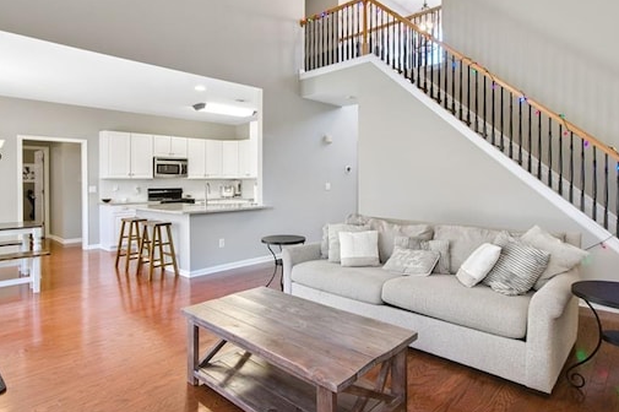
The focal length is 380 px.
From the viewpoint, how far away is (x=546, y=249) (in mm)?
2762

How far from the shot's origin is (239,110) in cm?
664

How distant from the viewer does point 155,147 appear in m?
7.43

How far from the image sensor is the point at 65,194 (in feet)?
25.0

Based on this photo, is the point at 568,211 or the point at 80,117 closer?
the point at 568,211

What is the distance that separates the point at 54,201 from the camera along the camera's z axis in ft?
26.2

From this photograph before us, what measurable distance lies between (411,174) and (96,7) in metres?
4.04

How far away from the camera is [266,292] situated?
110 inches

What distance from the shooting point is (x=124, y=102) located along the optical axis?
21.3ft

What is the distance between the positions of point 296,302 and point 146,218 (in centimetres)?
396

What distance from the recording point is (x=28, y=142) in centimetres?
802

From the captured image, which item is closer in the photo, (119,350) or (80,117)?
(119,350)

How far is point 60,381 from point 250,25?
476 centimetres

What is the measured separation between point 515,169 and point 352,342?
9.88 feet

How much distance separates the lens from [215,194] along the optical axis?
349 inches

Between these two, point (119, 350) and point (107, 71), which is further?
point (107, 71)

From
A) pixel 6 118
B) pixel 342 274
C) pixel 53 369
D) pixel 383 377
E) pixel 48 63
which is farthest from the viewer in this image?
pixel 6 118

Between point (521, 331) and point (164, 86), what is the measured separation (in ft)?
16.9

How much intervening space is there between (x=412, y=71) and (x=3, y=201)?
6.62 m

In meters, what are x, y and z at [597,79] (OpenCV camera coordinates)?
(3.51, -1.55, 4.47)

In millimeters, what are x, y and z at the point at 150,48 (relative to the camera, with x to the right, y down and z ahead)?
(-1855, -1839, 4298)

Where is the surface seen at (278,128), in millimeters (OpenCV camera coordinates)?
(-479, -1228, 5837)

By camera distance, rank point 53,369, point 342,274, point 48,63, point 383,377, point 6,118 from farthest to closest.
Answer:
point 6,118 → point 48,63 → point 342,274 → point 53,369 → point 383,377
